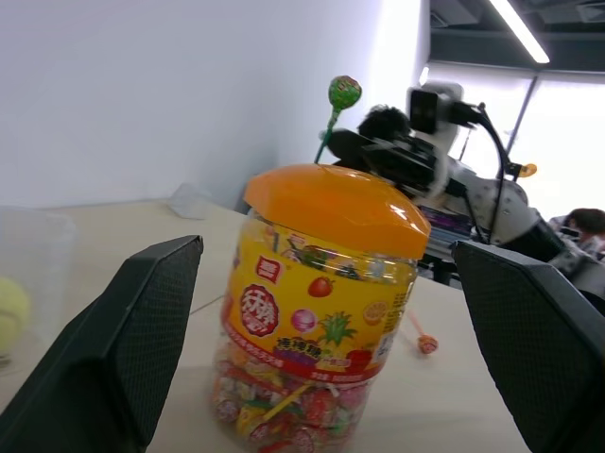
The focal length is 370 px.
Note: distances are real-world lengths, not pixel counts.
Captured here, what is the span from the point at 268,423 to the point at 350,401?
0.060 meters

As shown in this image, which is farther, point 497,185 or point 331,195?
point 497,185

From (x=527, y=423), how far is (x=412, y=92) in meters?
0.333

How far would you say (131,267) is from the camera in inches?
2.87

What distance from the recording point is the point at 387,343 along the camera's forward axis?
9.61 inches

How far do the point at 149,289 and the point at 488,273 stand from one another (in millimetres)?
72

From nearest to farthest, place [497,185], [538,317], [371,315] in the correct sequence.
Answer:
[538,317] → [371,315] → [497,185]

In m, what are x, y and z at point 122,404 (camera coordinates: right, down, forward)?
(-0.029, 0.029, 0.060)

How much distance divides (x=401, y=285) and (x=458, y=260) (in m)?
0.133

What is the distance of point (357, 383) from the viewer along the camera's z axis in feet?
0.797

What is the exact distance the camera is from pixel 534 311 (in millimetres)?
68

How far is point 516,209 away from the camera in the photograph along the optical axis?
1.245 feet

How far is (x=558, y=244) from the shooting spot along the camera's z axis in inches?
15.50

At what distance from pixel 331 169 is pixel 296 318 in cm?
10.1

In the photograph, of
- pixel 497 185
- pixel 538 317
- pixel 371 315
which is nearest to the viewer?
pixel 538 317

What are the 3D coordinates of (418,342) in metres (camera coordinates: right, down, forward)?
(0.158, 0.156, 0.506)

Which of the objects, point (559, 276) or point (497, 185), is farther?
point (497, 185)

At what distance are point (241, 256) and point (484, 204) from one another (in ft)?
0.852

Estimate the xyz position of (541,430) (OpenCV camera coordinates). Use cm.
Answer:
(4.3, 3.7, 6.6)

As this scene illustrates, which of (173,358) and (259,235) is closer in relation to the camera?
(173,358)

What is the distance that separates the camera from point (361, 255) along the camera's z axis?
0.728 feet

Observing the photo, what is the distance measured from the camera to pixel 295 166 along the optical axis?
262mm

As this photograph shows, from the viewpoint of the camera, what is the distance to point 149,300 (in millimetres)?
68
